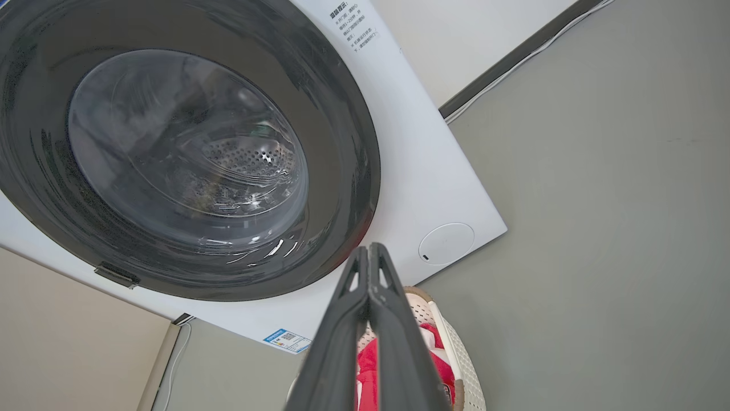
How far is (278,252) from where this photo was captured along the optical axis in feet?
1.502

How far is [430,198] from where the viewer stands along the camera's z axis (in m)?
0.461

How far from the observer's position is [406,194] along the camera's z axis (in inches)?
17.63

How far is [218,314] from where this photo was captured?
0.562m

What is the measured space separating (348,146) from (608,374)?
444mm

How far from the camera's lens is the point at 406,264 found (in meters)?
0.553

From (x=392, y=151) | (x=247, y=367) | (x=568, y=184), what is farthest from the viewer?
(x=247, y=367)

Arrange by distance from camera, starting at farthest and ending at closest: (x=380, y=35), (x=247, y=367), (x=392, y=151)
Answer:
(x=247, y=367)
(x=392, y=151)
(x=380, y=35)

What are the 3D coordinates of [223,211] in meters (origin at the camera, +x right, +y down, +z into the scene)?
(-0.230, 0.010, 0.455)

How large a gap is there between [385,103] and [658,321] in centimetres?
44.8

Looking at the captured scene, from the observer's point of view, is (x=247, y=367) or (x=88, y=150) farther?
(x=247, y=367)

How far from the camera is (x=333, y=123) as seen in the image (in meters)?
0.322

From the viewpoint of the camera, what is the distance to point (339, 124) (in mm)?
325

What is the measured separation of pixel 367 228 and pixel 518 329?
29.6 cm

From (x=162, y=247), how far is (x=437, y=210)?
467mm

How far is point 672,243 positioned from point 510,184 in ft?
0.938

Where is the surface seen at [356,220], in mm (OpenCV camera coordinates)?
(-12, 22, 414)

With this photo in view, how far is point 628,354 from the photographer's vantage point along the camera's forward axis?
342mm

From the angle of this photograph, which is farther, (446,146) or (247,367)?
(247,367)

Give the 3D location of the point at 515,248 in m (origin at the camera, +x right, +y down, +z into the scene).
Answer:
(0.289, 0.082, 0.528)

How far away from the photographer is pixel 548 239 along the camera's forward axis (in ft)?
1.627

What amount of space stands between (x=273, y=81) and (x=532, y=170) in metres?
0.561

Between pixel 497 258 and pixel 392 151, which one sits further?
pixel 497 258
